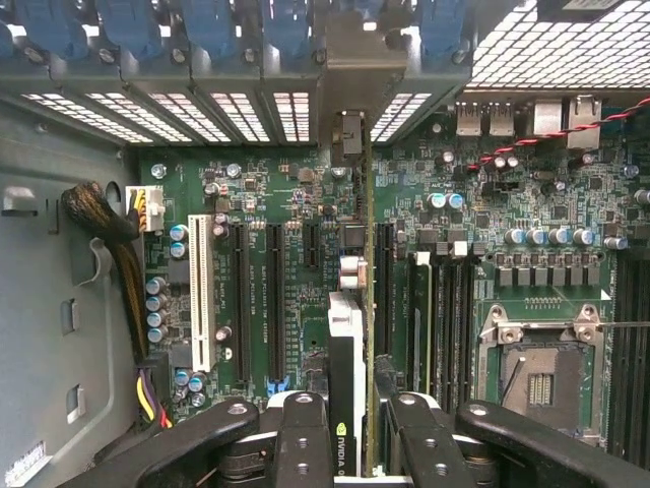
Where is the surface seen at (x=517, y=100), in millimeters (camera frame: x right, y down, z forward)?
(99, -76, 202)

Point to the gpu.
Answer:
(345,336)

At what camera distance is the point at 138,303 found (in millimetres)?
216

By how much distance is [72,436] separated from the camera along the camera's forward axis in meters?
0.169

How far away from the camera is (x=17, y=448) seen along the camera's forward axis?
5.43 inches

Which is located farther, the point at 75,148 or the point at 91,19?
the point at 75,148

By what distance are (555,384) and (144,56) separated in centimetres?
26.1

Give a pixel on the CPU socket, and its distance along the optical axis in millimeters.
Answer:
[538, 381], 235 millimeters

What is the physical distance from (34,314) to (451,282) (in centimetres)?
19.8

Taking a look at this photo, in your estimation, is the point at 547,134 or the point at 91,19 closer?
the point at 91,19

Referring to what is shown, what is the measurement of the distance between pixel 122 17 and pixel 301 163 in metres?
0.130

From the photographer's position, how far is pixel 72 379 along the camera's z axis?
16.9 centimetres

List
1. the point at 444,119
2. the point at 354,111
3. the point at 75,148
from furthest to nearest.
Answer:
the point at 444,119 > the point at 75,148 > the point at 354,111

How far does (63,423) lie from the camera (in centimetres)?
16.3

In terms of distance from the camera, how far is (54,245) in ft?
0.520

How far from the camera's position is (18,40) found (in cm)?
10.9

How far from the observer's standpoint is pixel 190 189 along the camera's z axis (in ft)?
0.730

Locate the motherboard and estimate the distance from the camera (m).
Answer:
[295,193], 0.225 m

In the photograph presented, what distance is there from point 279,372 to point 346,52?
173 mm

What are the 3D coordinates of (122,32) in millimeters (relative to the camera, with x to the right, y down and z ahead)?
(-52, -56, 102)
